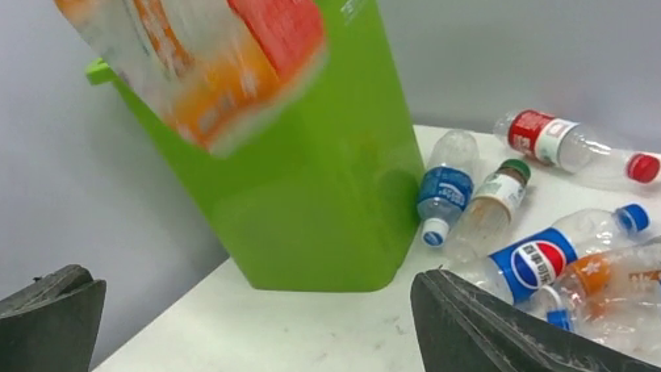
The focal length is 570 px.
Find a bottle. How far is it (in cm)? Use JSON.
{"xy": [567, 145], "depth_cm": 70.5}
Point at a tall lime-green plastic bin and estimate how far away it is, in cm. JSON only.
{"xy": [304, 200], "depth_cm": 65.8}
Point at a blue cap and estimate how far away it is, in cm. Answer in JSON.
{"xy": [632, 214], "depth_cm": 58.9}
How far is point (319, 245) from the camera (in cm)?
70.0
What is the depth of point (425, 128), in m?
0.988
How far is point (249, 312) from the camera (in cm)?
79.5
